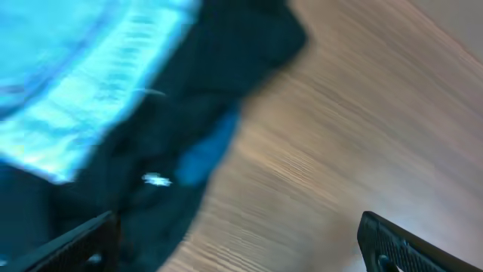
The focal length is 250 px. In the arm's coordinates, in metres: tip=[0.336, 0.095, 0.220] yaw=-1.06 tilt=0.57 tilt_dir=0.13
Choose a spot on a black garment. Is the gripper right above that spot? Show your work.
Black garment: pixel (245, 38)
Where the gripper would land: (201, 176)
Offset right in the picture ≈ 0.043 m
Offset up in the picture ≈ 0.154 m
Picture right, in the arm's axes = (cos(yaw), sin(yaw)) = (cos(-1.06), sin(-1.06)) = (0.489, -0.872)
Picture up, in the arm's axes = (-sin(yaw), cos(yaw)) = (0.872, 0.489)
Move = offset right * picture right + offset up * picture up = 0.043 * (0.489, -0.872) + 0.154 * (0.872, 0.489) = (0.155, 0.038) m
New position = tip + move = (0.336, 0.095) + (0.155, 0.038) = (0.491, 0.133) m
Distance to move = sqrt(0.155^2 + 0.038^2) = 0.160 m
Lined up (within 0.02 m)? 0.160 >= 0.02, so no
